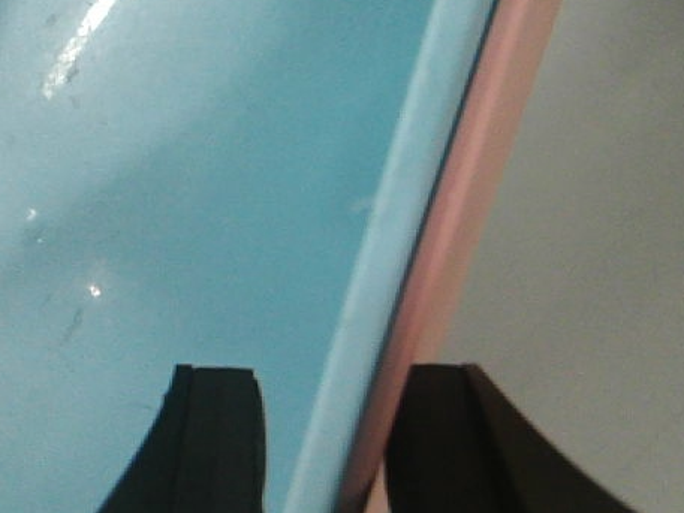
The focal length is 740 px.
Question: Find which of the point at column 177, row 231 and the point at column 403, row 319 lies farther from the camera.
Answer: The point at column 177, row 231

Question: What's the z-distance of the point at column 461, row 32 from the camera?
Answer: Approx. 0.100 meters

Question: Give me the range from the camera to the point at column 427, row 71.
Answer: Approx. 0.101 meters

